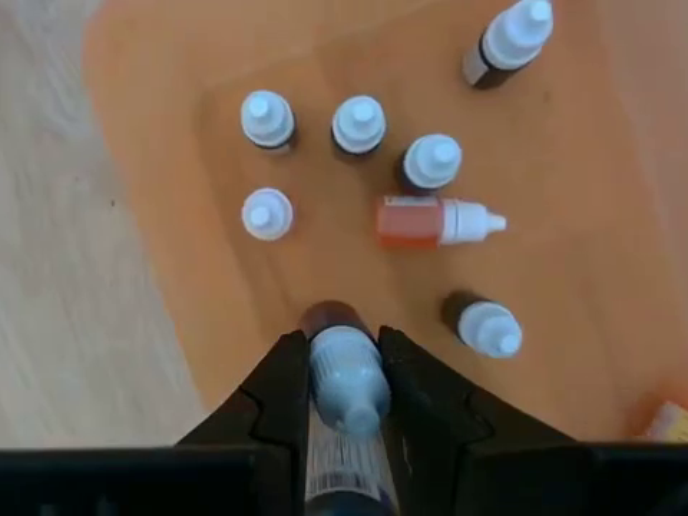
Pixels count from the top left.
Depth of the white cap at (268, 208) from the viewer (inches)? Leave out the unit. 6.1
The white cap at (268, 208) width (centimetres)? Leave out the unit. 1.7
